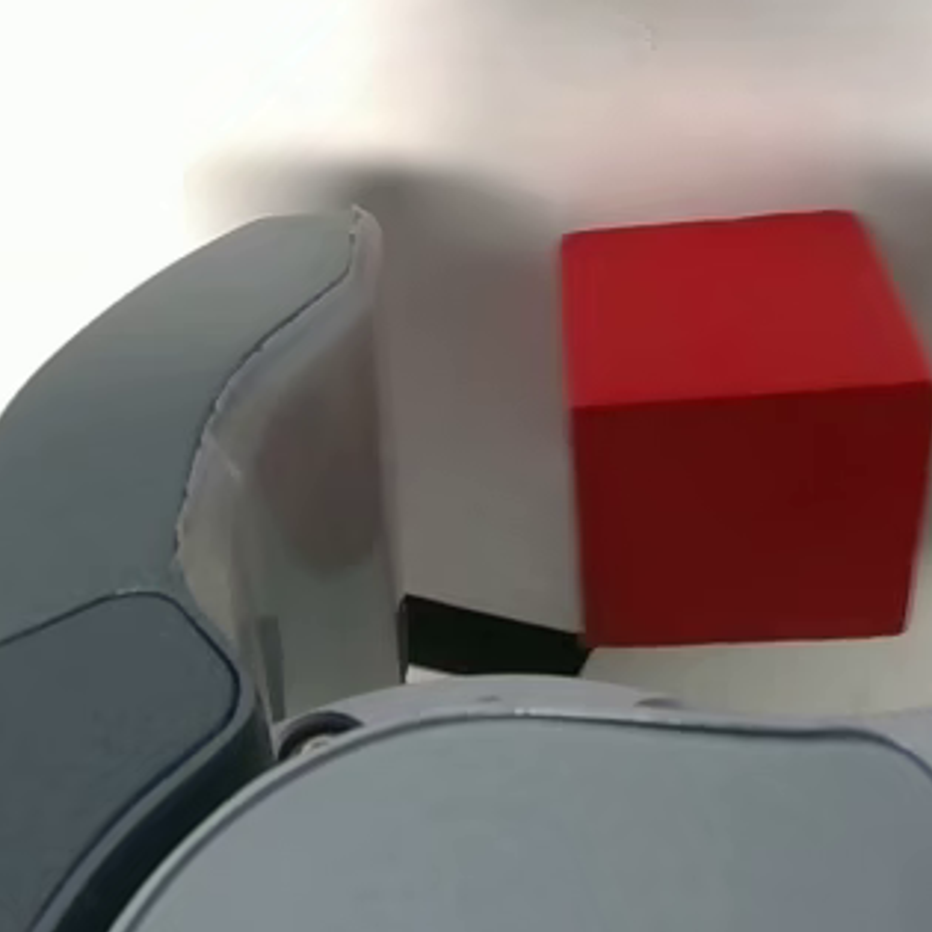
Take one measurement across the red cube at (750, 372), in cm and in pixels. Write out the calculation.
Physical span ≈ 5.3 cm
Endpoints: (740, 220), (769, 636)
Apparent span = √((769 - 740)² + (636 - 220)²) = 417 px
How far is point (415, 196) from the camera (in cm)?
15.8
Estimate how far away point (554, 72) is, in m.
0.146
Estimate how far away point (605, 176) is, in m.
0.154
